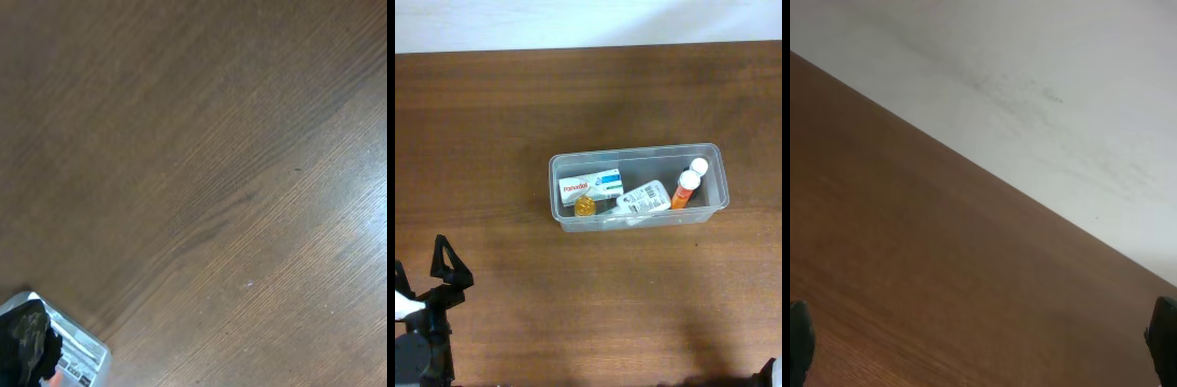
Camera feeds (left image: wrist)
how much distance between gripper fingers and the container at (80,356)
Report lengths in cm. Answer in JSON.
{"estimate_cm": 26.5}
